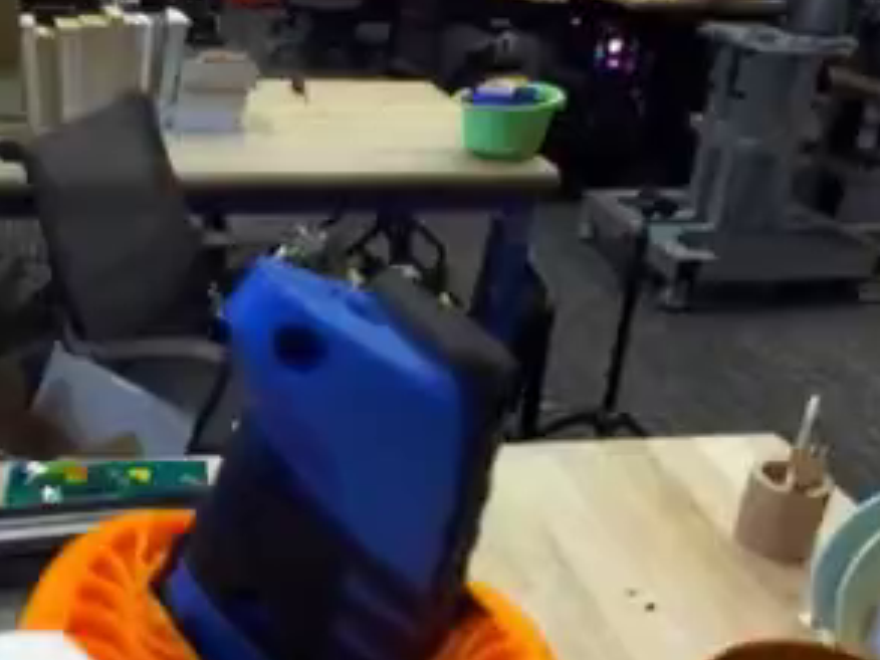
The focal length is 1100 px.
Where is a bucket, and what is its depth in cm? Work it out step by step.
Pixel: (504, 131)
Endpoints: (463, 128), (553, 117)
Span in pixels = sqrt((553 - 463)^2 + (128 - 117)^2) = 91 px
Physical span ≈ 18.5 cm
Distance = focal length * physical span / span in pixels = 1100 * 18.5 / 91 = 223.6 cm
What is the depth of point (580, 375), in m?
3.248
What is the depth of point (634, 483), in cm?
92.5
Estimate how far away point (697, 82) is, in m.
4.468
